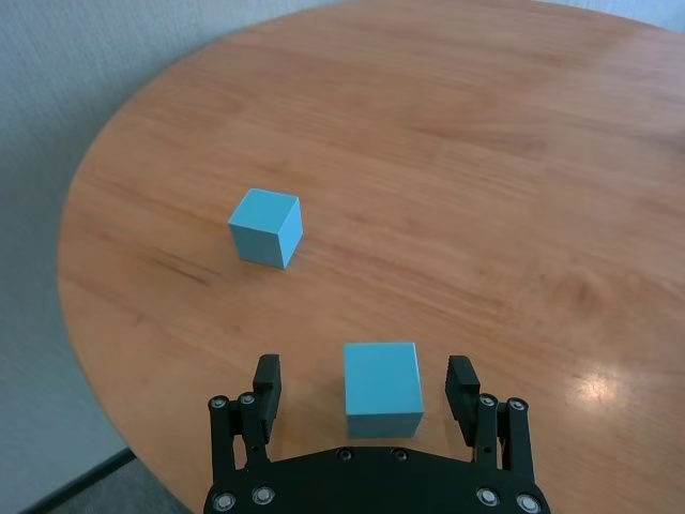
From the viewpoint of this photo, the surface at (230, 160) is 313 mm away.
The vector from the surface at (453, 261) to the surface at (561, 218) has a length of 81 mm.
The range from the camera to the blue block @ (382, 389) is 161 mm.
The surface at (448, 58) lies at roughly 405 mm from the camera.
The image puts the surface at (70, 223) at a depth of 274 mm.
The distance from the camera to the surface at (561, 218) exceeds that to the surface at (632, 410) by 78 mm.
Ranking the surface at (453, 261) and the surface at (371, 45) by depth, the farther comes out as the surface at (371, 45).
